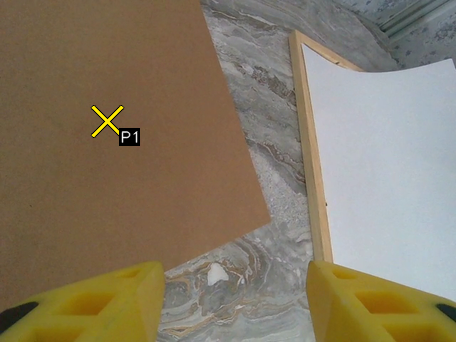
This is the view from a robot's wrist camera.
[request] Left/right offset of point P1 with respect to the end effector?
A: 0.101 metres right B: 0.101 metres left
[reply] B
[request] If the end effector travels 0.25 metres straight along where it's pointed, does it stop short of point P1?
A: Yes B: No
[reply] B
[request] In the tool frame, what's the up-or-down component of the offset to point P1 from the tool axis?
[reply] 0.013 metres up
